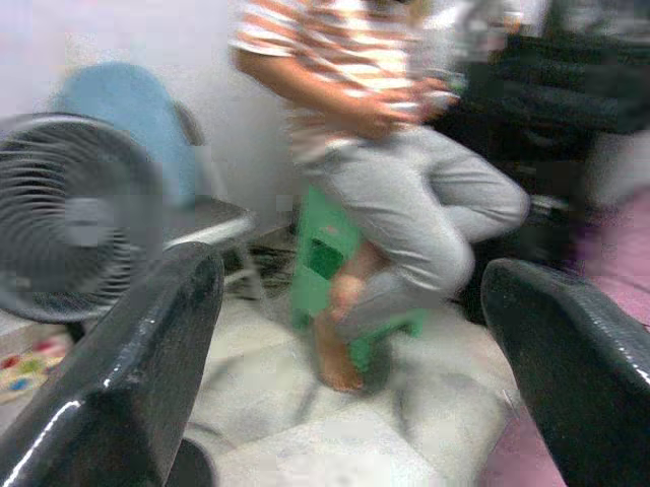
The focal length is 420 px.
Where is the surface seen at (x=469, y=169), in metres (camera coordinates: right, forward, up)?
(0.346, 1.004, 0.179)

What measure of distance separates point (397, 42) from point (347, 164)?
368mm

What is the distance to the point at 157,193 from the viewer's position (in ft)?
2.023

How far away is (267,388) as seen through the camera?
1141 millimetres

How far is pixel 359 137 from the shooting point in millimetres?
917

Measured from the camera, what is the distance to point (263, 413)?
106.6 cm

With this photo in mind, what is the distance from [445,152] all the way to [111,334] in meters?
1.038

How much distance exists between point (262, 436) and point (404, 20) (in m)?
1.101

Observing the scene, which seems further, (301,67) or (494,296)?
(301,67)

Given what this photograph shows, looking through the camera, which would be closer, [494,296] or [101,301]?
[494,296]

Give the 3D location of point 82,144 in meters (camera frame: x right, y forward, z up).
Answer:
(-0.311, 0.522, 0.126)

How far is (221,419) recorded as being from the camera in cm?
104.4

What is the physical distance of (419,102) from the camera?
3.424ft

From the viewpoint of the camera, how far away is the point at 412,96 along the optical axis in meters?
1.054

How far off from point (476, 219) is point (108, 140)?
79.5cm

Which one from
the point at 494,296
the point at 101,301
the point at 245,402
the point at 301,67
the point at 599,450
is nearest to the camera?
the point at 599,450

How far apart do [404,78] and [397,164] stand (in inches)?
10.51

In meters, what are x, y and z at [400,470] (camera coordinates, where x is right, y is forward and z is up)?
(0.167, 0.945, -0.522)

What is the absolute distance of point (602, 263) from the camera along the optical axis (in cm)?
94.6

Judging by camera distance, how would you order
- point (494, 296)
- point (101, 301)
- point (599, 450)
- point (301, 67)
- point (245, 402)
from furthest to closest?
point (245, 402), point (301, 67), point (101, 301), point (494, 296), point (599, 450)

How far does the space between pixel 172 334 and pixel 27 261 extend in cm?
54.4

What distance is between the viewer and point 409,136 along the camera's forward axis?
1004 mm

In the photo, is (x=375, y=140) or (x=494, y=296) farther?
(x=375, y=140)
